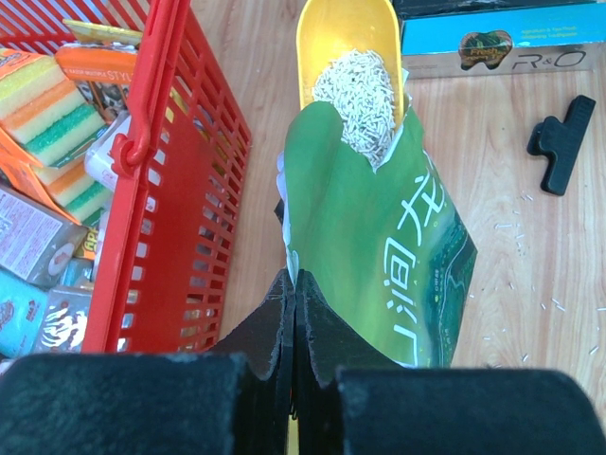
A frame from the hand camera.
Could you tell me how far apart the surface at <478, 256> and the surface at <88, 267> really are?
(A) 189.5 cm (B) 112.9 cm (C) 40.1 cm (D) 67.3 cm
C
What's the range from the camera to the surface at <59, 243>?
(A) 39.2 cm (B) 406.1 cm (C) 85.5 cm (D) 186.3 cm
A
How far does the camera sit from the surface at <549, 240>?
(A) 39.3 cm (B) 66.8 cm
A
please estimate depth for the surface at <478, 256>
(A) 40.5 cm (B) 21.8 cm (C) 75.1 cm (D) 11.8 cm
A
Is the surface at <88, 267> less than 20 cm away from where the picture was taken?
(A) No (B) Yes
A
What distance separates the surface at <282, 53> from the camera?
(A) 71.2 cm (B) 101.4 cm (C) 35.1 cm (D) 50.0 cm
D
